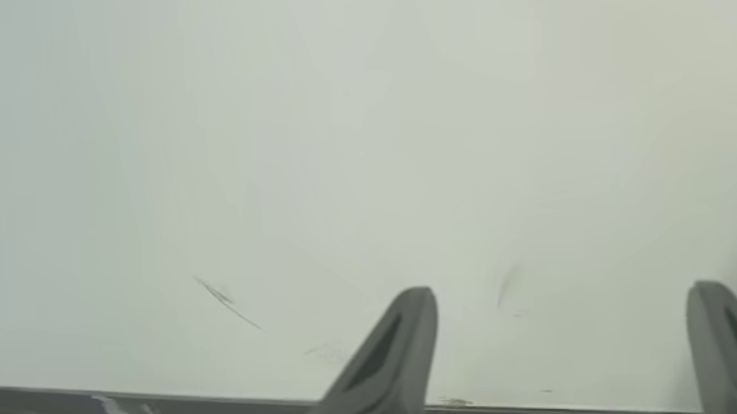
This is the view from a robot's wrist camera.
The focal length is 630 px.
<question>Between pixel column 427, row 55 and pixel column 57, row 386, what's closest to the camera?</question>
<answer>pixel column 427, row 55</answer>
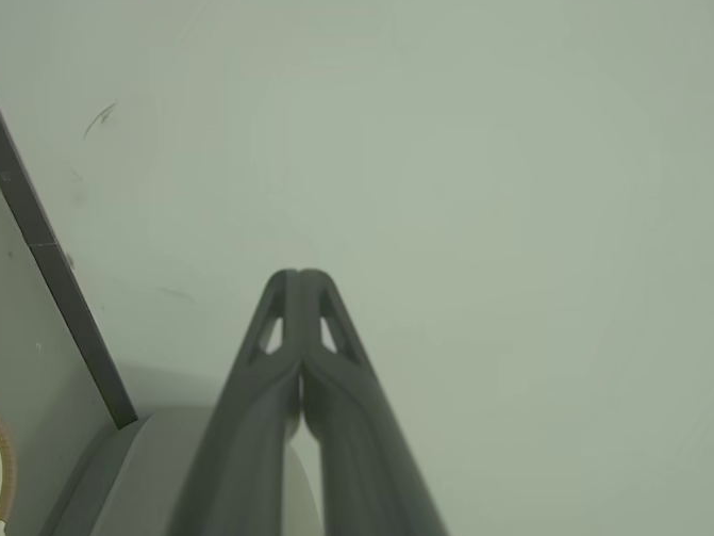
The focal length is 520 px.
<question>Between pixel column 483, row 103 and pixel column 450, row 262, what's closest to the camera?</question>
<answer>pixel column 483, row 103</answer>
